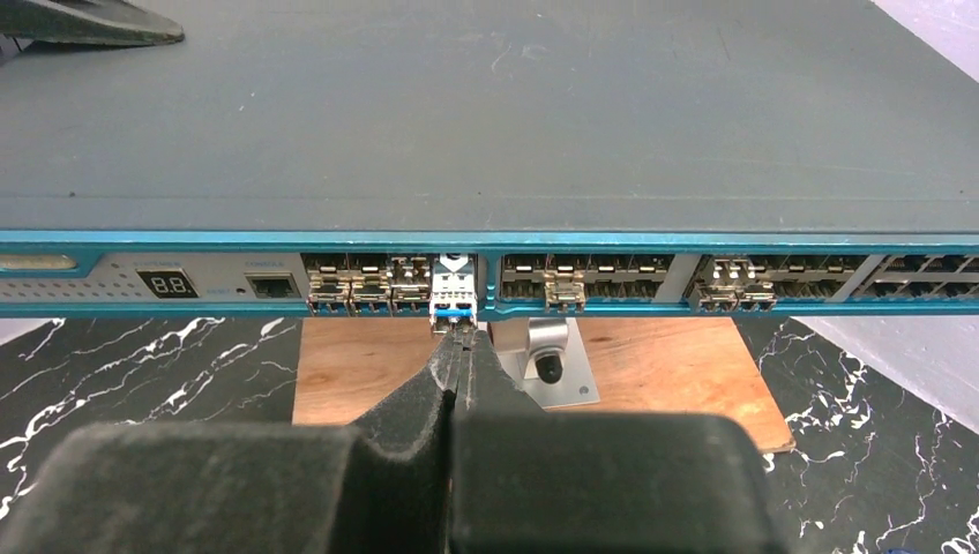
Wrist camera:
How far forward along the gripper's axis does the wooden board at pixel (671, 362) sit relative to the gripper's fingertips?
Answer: Approx. 0.167 m.
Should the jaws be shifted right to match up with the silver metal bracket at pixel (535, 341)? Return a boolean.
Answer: True
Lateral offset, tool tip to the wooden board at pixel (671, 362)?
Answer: Right 0.186 m.
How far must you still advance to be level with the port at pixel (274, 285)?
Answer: Approx. 0.030 m.
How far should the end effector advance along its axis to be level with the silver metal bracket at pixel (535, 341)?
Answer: Approx. 0.148 m.
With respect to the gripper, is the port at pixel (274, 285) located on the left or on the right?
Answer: Left.
